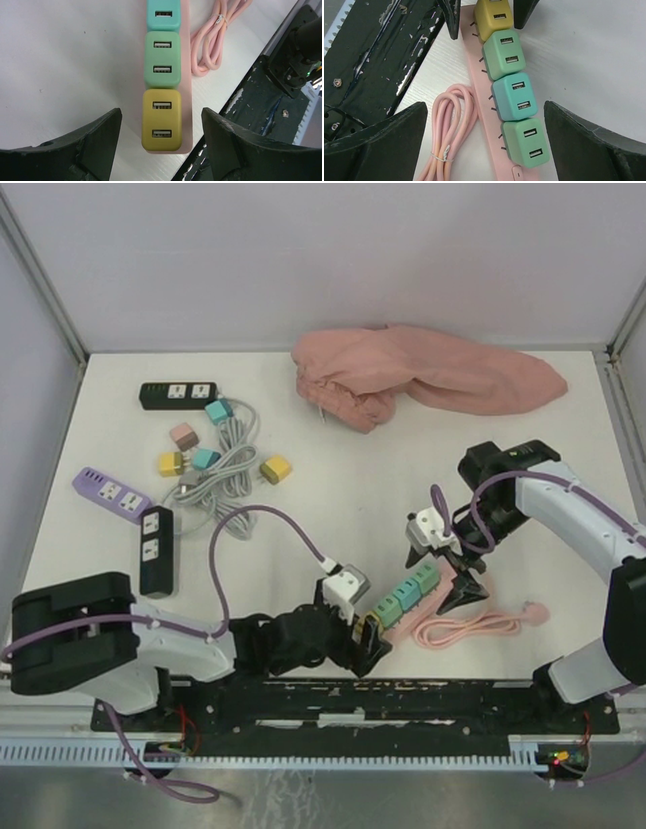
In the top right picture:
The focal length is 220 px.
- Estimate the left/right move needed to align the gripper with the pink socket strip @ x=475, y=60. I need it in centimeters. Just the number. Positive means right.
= -1
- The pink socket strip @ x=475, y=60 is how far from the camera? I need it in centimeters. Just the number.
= 23
